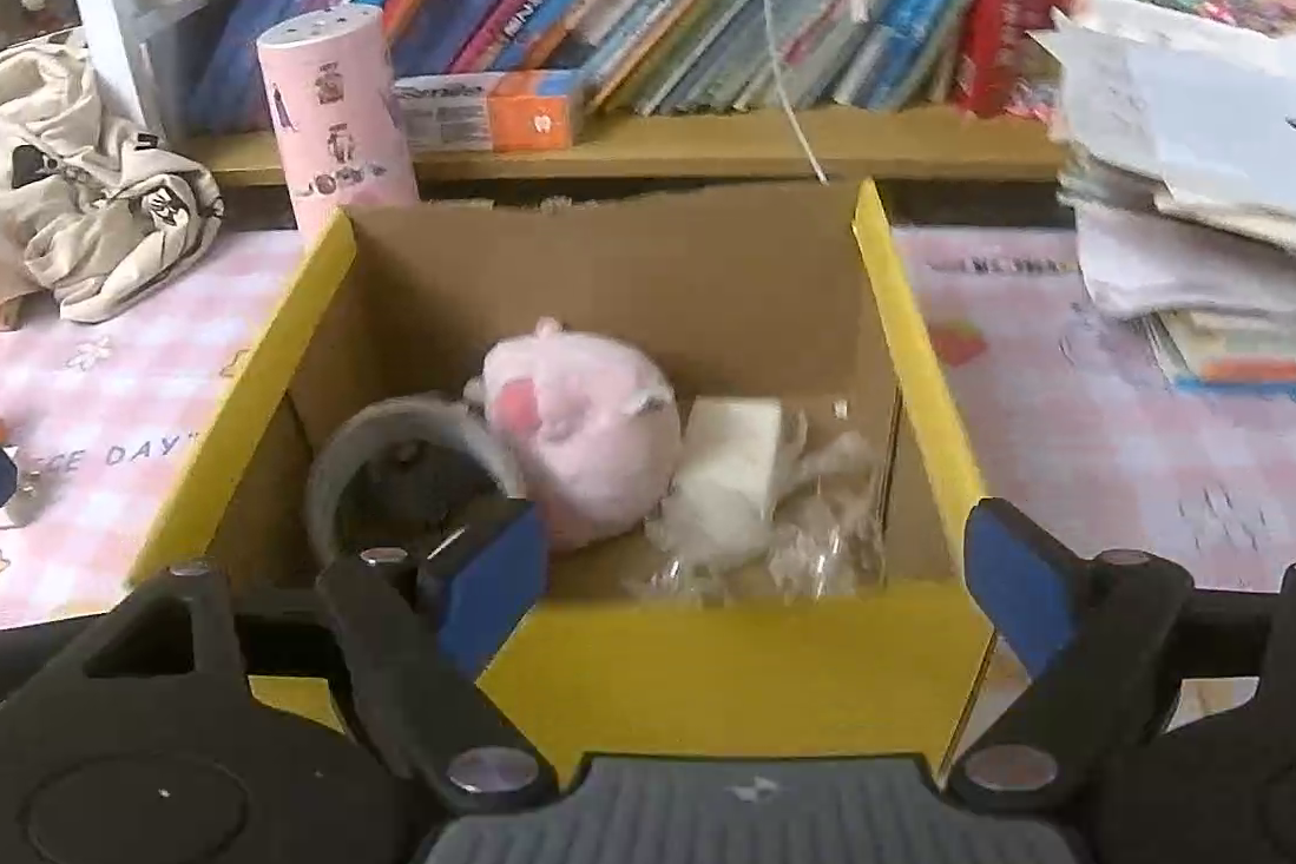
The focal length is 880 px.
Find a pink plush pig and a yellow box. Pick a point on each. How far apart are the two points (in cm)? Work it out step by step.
Pink plush pig: pixel (587, 416), depth ≈ 32.4 cm
Yellow box: pixel (751, 289), depth ≈ 37.4 cm
Difference across the image ≈ 7.8 cm
Depth difference = 37.4 - 32.4 = 5.0 cm
Total distance = √(difference across the image² + depth difference²) = √(7.8² + 5.0²) = 9.3 cm
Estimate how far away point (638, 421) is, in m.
0.33
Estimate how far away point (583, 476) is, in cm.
32.4
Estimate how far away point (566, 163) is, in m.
0.58
